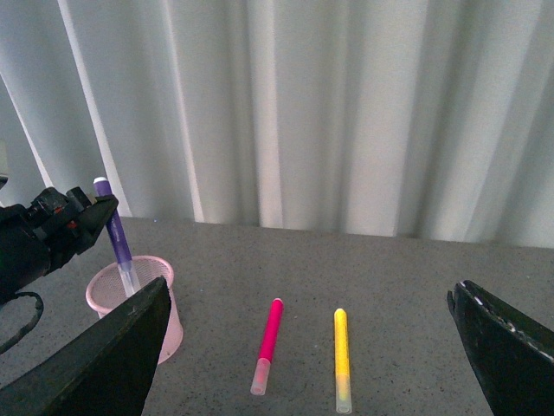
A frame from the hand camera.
Between the spot at pixel [331, 16] and the spot at pixel [200, 394], how far is it (m)? Number only. -> 0.509
Compute the depth of the spot at pixel [200, 394] in camera coordinates. Measure in m. Number only. -> 0.367
which is deeper the spot at pixel [33, 74] or the spot at pixel [208, 295] -> spot at pixel [33, 74]
Which of the spot at pixel [392, 86] and the spot at pixel [423, 393] is at the greater distance from the camera? -> spot at pixel [392, 86]
Please report the distance between the lens and the spot at pixel [431, 246]. Measure in m. Number only. -> 0.595
how far is the spot at pixel [208, 295] from the spot at pixel [431, 246] in real life
Measure in m. Number only. -> 0.384
How far is the spot at pixel [423, 393] away from the spot at pixel [392, 86] (m)? Number only. -> 0.402
